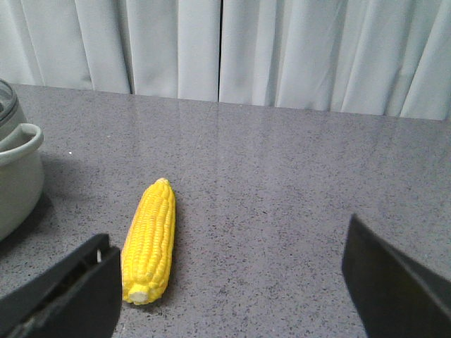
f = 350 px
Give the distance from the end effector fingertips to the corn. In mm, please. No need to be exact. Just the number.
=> 243
